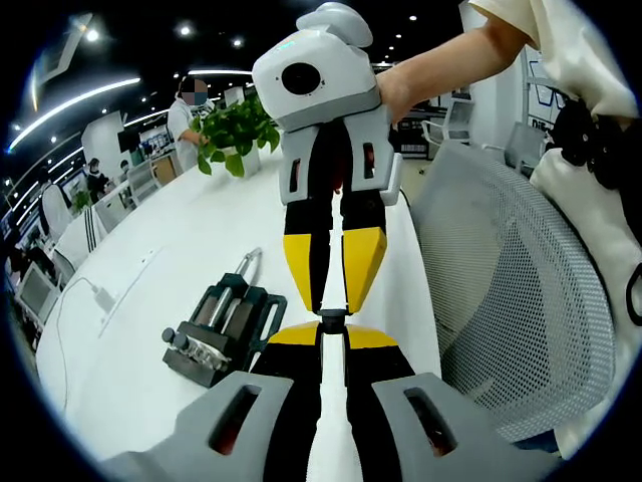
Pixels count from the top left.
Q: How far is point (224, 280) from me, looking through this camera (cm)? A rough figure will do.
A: 24 cm.
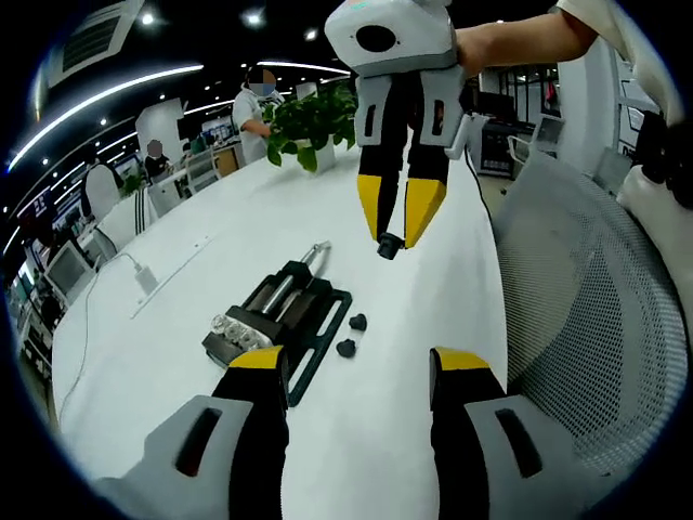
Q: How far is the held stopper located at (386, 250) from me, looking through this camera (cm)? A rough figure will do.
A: 15 cm.
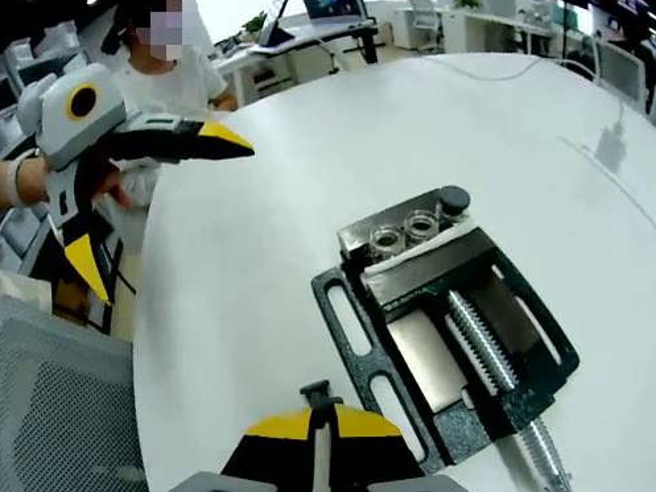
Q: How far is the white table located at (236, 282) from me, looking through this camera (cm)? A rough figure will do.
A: 23 cm.
